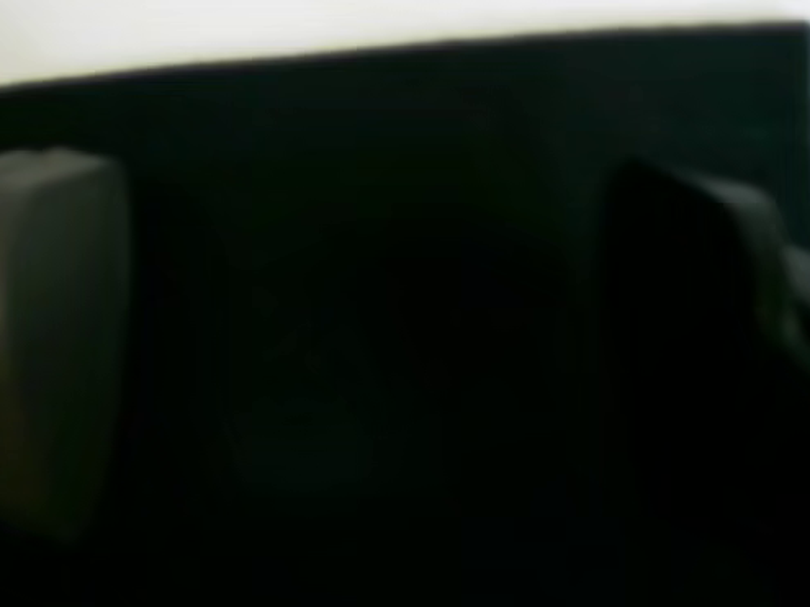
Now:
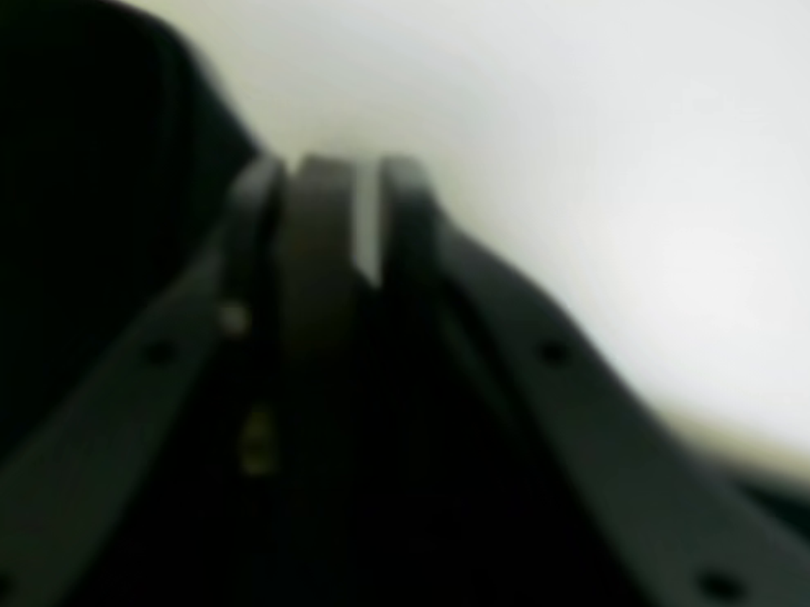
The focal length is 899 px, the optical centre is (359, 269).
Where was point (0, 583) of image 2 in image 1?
on the gripper
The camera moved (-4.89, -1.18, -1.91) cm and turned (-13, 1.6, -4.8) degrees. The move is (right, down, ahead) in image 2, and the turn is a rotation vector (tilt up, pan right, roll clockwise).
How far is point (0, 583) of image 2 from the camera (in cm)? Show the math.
Same point in image 1: it moves with the camera, so can't triangulate
Depth ≈ 5.7 cm
